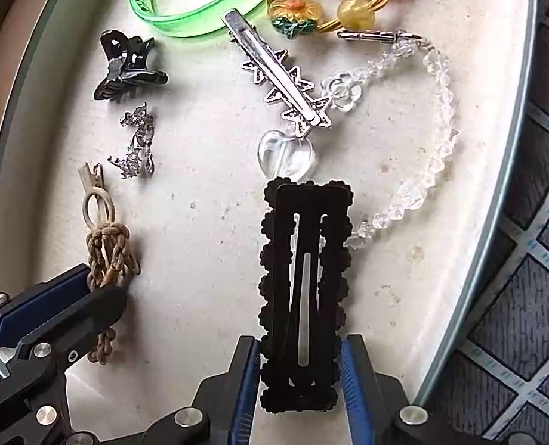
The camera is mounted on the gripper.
Operator: What's the 3D distance the spot at pixel 287,397 to the black scalloped hair clip at pixel 305,279?
Robot: around 1.7 inches
Operator: depth of the spot at pixel 398,318
Robot: around 4.6 inches
